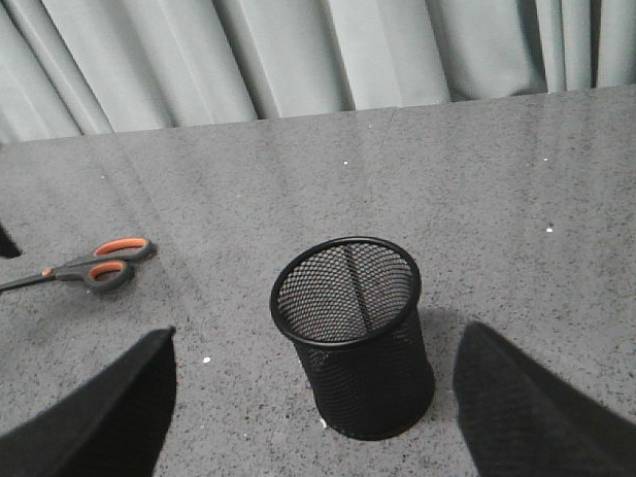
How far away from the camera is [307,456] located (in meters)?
0.321

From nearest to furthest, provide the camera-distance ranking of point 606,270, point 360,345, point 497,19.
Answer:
point 360,345 < point 606,270 < point 497,19

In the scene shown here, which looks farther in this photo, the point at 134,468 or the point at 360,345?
the point at 360,345

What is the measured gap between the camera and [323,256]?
1.084ft

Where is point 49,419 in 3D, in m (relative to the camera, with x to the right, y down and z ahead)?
(-0.040, 0.027, 0.077)

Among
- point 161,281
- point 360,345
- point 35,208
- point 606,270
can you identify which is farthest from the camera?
point 35,208

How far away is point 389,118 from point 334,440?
44.0 centimetres

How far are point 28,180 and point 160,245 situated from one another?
0.383m

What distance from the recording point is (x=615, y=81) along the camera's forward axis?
0.606 metres

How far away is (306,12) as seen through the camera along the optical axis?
642mm

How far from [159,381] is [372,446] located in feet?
0.813

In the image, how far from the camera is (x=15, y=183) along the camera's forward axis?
2.615 ft

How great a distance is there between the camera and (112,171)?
0.743 meters

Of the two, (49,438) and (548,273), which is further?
(548,273)

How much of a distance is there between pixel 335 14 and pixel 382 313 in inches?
17.16

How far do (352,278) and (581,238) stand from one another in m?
0.202

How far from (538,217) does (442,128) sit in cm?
20.1

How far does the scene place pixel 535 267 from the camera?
396 millimetres

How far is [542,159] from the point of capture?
50.4 cm

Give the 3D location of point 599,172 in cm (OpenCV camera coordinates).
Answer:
(25.9, -6.1, 46.6)

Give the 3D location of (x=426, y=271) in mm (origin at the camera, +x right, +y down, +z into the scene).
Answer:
(90, 27, 421)

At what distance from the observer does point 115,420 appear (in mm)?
82

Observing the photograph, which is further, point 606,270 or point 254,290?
point 254,290
